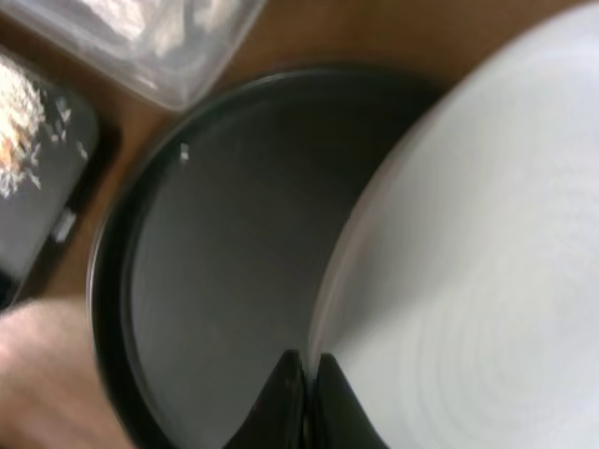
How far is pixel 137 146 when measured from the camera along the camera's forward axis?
34.3cm

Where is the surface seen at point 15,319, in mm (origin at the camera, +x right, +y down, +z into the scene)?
(-244, 82, 350)

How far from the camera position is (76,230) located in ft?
1.136

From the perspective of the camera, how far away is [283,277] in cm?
32.5

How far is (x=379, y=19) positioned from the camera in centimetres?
32.7

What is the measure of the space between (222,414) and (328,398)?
29.3 cm

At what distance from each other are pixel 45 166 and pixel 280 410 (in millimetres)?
364

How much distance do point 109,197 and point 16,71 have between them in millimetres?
139

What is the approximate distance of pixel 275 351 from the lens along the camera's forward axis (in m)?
0.324

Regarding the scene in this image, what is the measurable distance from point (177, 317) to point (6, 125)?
22.2 cm

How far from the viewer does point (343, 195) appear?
322 mm

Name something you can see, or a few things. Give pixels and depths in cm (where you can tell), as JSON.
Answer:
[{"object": "pale grey-white plate", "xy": [535, 250]}, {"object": "large round black tray", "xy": [210, 237], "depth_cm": 33.3}]

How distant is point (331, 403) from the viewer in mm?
68

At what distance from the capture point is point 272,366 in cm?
32.3

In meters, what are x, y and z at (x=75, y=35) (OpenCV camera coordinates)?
(-0.193, -0.163, 0.349)
